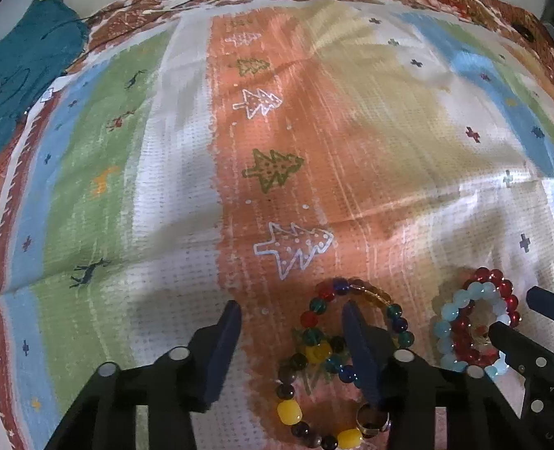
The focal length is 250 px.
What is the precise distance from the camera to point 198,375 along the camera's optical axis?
0.221ft

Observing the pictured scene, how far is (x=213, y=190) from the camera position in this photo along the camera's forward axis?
0.17m

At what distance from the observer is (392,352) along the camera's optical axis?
7.3 centimetres

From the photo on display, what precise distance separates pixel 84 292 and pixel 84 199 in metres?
0.09

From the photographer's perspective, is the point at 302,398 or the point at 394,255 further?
the point at 394,255

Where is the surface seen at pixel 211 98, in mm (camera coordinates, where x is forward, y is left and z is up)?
(204, 60, 115)

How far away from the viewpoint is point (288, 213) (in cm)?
15.5

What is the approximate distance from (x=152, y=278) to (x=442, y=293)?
0.18 meters

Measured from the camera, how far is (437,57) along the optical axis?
23.3cm

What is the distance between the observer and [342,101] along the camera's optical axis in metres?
0.20

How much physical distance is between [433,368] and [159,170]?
8.04 inches

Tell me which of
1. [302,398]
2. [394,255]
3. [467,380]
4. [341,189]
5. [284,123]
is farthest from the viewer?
[284,123]

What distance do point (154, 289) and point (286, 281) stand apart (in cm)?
7.6

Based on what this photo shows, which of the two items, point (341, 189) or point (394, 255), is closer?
point (394, 255)

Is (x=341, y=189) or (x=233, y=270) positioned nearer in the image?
(x=233, y=270)

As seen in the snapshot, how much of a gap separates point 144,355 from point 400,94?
0.949ft

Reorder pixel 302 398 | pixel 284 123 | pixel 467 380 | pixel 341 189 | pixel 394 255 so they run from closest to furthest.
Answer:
pixel 467 380, pixel 302 398, pixel 394 255, pixel 341 189, pixel 284 123

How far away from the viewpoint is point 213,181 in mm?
172

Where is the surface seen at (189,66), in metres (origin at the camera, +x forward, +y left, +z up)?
(0.233, 0.100, 0.180)

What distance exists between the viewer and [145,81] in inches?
9.24

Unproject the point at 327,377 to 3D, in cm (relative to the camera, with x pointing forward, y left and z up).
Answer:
(11.8, -2.7, -8.3)

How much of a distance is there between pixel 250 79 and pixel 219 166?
0.10 meters

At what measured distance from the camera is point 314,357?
0.392 ft
